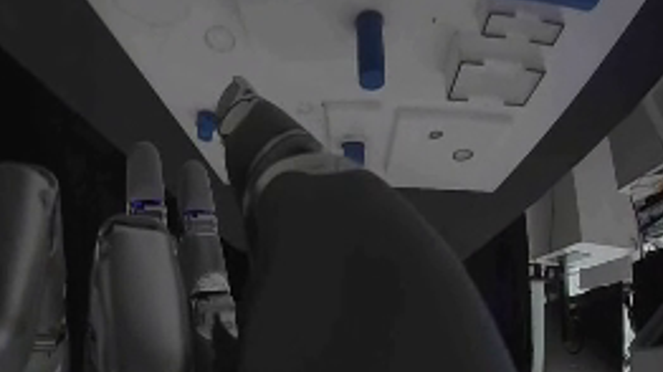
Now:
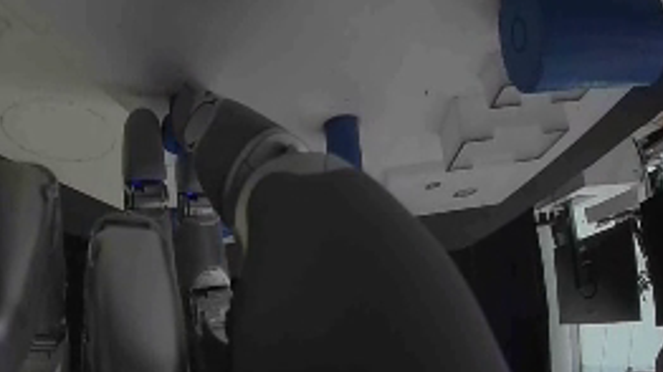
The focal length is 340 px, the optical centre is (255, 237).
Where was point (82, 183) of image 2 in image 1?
[145, 60]
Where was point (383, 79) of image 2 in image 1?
out of view
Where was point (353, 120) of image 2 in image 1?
[378, 18]
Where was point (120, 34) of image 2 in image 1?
out of view
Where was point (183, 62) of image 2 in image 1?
out of view
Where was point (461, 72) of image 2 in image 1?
[461, 4]
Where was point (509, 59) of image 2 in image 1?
out of view
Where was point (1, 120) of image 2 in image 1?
out of view
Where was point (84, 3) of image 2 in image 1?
out of view
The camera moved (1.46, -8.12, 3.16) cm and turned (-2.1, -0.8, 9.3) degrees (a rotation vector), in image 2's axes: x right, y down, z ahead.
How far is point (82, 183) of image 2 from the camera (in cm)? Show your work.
Same point in image 1: (145, 60)
Lens distortion: too large to triangulate
Depth: about 22.2 cm
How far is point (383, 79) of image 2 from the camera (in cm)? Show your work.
Same point in image 1: out of view, so can't triangulate
Depth: about 12.5 cm
